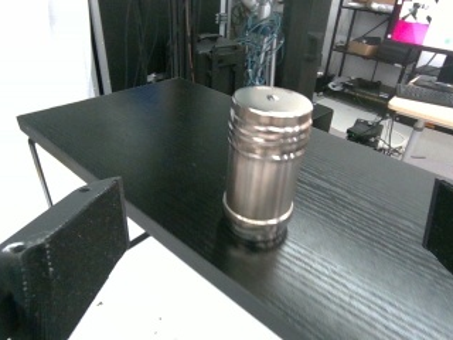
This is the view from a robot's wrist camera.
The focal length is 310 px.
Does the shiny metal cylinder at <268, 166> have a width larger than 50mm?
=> No.
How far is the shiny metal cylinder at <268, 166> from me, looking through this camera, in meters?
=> 0.150m.
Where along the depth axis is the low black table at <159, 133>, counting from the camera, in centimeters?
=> 27.9cm.
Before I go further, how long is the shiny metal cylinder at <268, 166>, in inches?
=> 3.5in.
